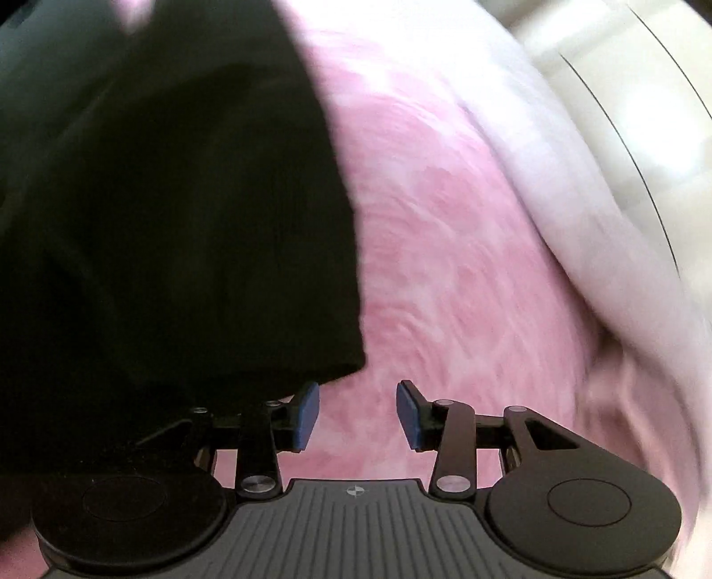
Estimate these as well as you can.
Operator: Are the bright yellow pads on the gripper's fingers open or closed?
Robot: The pads are open, but they are dark blue-grey rather than bright yellow.
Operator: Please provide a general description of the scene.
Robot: A black piece of cloth lies on a pink mottled fabric surface on the left side of the view. A pale, rounded soft edge runs diagonally along the right, with a light panel marked by dark lines beyond it. The open two-fingered gripper is visible along the bottom.
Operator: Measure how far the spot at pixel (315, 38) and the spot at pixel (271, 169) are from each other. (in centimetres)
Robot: 27.1
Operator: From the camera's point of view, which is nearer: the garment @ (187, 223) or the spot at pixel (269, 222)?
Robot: garment @ (187, 223)
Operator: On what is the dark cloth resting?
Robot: On a pink mottled fabric surface.
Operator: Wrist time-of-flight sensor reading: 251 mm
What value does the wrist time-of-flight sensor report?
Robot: The wrist time-of-flight sensor reports 251 mm.
